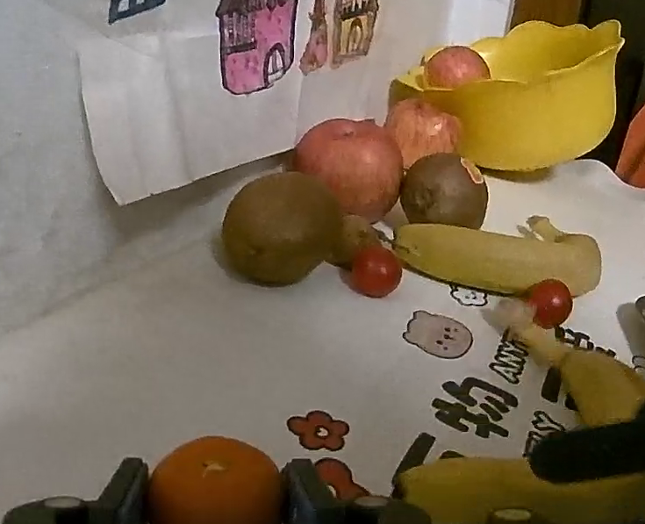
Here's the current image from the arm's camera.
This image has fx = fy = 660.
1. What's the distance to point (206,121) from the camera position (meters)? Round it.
0.31
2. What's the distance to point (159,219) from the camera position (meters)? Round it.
0.30
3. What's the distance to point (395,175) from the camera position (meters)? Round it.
0.39
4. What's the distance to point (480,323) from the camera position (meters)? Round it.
0.32
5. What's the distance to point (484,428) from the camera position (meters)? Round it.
0.25
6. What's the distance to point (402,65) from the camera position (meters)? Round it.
0.58
